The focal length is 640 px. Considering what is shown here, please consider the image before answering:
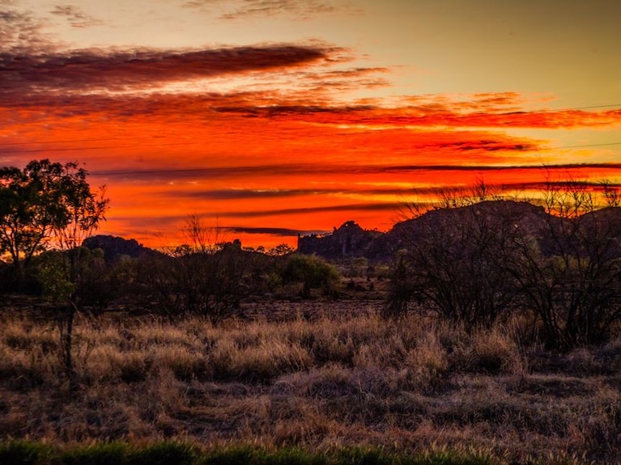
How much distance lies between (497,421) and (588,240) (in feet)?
26.5

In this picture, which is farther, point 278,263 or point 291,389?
point 278,263

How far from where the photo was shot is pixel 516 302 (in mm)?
16605

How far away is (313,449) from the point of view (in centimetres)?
733

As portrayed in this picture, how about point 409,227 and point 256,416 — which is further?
point 409,227

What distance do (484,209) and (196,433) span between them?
11.2 m

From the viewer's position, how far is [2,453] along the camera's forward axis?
7.12 meters

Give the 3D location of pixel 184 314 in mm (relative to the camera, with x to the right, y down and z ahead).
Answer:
(-4531, 2935, 22999)

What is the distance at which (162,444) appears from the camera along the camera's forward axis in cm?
726

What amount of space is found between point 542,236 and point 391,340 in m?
4.97

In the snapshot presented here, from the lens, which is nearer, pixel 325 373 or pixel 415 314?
pixel 325 373

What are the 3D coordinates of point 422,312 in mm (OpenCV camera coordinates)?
(3275, 2352, 18880)

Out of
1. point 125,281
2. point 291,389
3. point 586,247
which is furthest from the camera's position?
point 125,281

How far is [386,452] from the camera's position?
7275 millimetres

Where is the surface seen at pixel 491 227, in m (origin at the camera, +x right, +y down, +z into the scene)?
(4.79, -0.13, 17.04)

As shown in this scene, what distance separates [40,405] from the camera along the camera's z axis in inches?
397

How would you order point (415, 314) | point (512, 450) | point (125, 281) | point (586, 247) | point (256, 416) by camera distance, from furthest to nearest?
point (125, 281) → point (415, 314) → point (586, 247) → point (256, 416) → point (512, 450)

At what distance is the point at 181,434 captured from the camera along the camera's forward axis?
8.33 meters

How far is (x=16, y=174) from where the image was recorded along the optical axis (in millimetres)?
38500

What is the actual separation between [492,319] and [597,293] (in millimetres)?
2658

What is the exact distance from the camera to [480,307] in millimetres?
17253

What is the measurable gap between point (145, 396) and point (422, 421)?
4436mm

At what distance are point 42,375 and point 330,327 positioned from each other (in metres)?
7.10
